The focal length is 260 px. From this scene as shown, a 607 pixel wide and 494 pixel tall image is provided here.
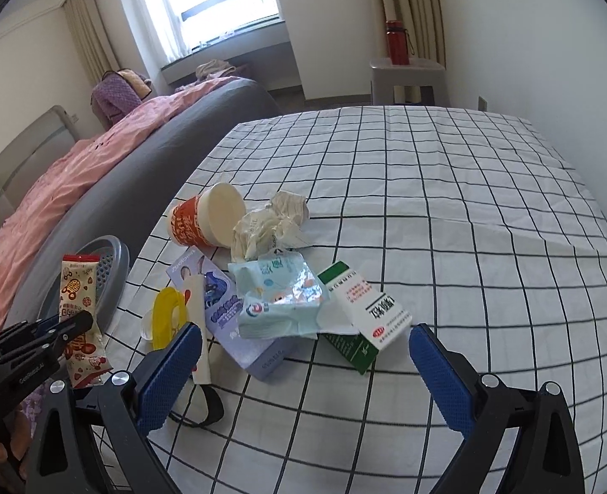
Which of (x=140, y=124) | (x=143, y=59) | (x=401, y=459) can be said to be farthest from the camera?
(x=143, y=59)

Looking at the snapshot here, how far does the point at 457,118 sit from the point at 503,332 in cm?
43.7

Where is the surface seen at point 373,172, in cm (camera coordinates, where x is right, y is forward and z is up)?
(9.3, 32.4, 9.9)

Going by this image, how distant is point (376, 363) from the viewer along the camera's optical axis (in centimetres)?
17.2

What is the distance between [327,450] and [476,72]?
1.376m

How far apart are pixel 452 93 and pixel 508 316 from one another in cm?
159.8

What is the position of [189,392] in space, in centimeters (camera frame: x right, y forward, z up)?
(-9.8, 18.2, -12.4)

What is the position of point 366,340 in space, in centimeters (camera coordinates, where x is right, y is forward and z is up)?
(4.1, 15.7, -6.1)

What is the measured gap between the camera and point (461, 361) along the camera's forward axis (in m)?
0.072

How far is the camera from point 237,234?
0.255 m

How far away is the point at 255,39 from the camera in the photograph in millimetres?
1622

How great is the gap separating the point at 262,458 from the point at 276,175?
1.138 ft

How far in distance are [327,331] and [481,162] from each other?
1.107ft

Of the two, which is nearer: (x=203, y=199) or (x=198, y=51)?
(x=203, y=199)

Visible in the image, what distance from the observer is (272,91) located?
218.7 centimetres

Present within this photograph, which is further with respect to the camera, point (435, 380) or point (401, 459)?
point (401, 459)

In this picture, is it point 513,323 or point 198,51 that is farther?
point 198,51

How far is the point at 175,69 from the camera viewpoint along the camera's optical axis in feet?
6.241

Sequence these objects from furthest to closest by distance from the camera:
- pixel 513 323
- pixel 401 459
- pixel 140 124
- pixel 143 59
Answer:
1. pixel 143 59
2. pixel 140 124
3. pixel 513 323
4. pixel 401 459

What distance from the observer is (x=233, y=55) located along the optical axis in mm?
1769

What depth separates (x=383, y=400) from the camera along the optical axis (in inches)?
5.97

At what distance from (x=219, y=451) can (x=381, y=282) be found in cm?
19.5

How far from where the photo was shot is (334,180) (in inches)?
12.98
